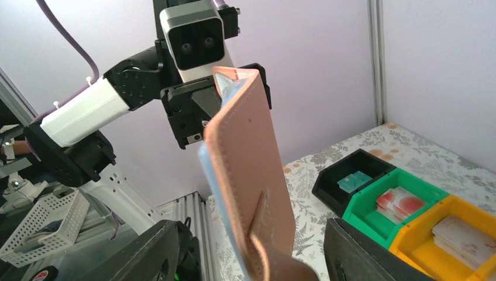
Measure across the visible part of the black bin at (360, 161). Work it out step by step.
Real span ~ 18.4 cm
Edge pixels: (322, 201), (373, 156)
Span in the image = sqrt((373 - 322)**2 + (201 - 156)**2) = 68 px
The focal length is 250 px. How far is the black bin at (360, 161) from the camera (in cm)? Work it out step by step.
Distance from the camera = focal length * real span / span in the image = 250 * 18.4 / 68 = 67.6 cm
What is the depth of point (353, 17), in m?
0.75
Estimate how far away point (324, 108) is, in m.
0.87
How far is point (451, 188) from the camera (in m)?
0.60
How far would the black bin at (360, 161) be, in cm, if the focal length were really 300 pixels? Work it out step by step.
Distance from the camera = focal length * real span / span in the image = 300 * 18.4 / 68 = 81.2 cm
